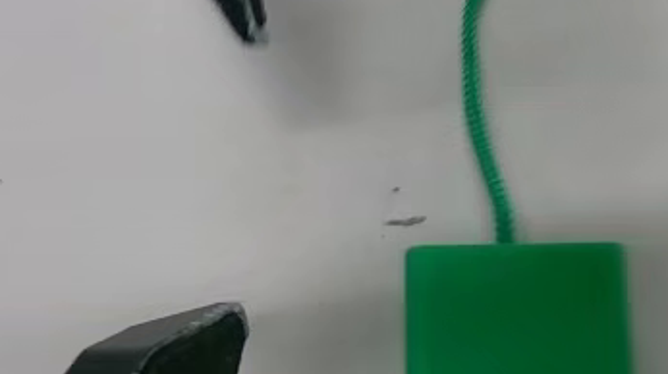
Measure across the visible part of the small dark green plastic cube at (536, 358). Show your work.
Actual size ~ 2.7 cm
Edges: (408, 361), (630, 357)
Size in pixels = sqrt((630 - 408)**2 + (361 - 357)**2) = 222 px
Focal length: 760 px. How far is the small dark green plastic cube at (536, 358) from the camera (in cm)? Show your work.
Distance = focal length * actual size / size in pixels = 760 * 2.7 / 222 = 9.2 cm
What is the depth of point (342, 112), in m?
0.123
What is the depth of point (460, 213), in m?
0.120
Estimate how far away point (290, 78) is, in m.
0.123
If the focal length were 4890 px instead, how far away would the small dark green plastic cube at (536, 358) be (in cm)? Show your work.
Distance = focal length * actual size / size in pixels = 4890 * 2.7 / 222 = 59.5 cm
